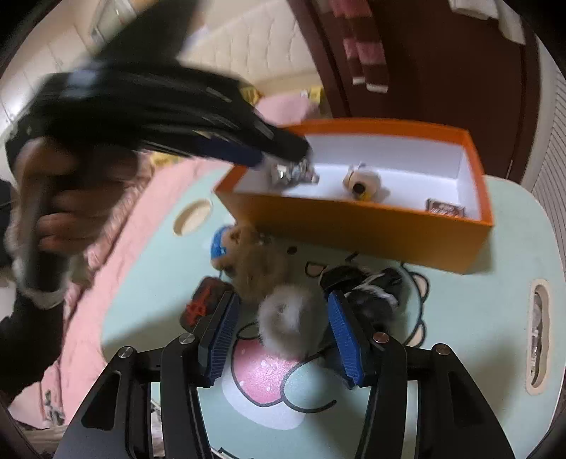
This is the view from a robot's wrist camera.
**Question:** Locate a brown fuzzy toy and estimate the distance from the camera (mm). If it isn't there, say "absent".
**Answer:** (253, 268), 177 millimetres

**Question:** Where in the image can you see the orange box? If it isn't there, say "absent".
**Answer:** (354, 226)

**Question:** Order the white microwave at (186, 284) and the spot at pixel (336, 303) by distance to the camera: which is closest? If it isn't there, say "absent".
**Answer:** absent

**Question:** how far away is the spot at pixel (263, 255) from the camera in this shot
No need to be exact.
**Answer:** Estimated at 186 millimetres.

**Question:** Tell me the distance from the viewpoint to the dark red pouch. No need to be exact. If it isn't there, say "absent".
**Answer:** I'd estimate 177 millimetres.

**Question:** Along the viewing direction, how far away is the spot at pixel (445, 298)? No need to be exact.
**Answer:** Depth: 129 millimetres.

